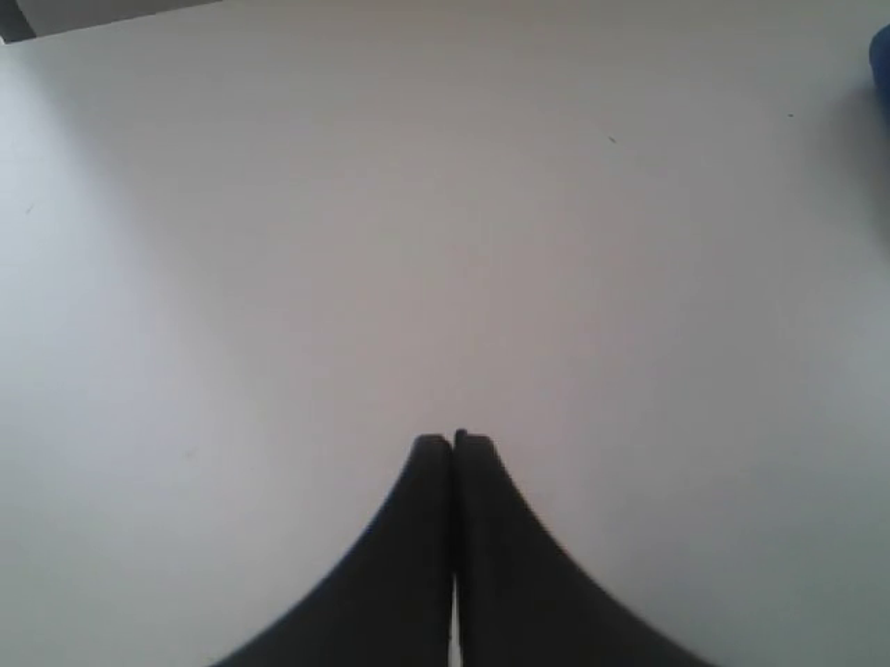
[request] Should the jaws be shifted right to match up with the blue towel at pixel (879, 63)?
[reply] yes
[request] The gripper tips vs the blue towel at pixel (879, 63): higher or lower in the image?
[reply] lower
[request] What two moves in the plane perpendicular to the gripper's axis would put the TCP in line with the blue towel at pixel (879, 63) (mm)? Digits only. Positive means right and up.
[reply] [236, 62]
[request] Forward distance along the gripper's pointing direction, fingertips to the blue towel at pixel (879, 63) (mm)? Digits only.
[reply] 297
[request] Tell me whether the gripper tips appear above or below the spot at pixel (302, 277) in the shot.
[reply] below
